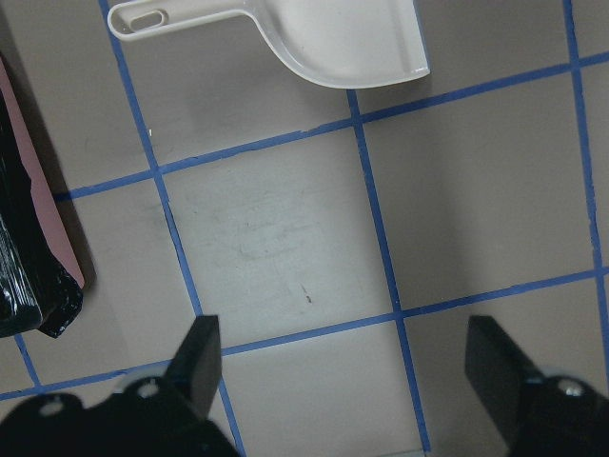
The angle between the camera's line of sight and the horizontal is 82°.
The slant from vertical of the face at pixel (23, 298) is 87°.
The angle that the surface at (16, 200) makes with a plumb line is 14°.
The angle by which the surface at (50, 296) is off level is 82°.
